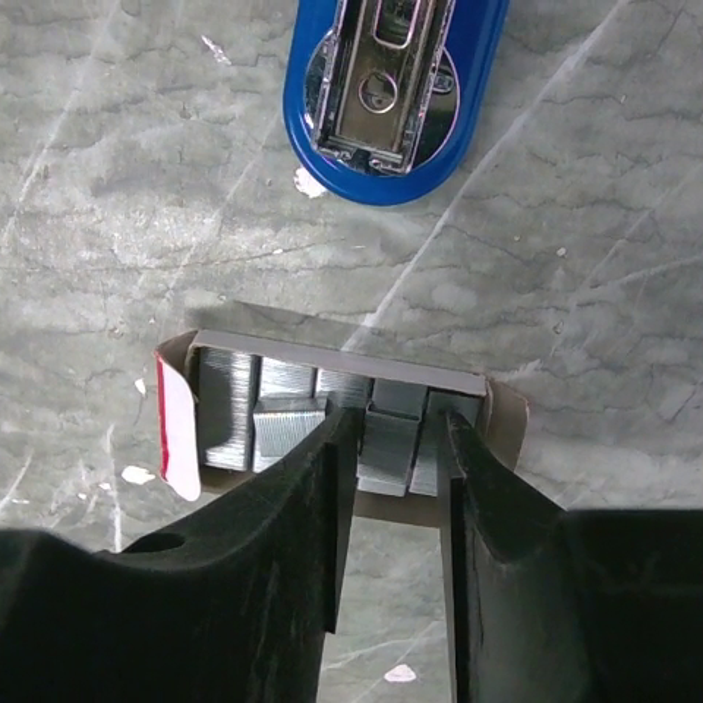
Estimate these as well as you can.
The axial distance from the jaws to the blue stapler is 0.7 cm.
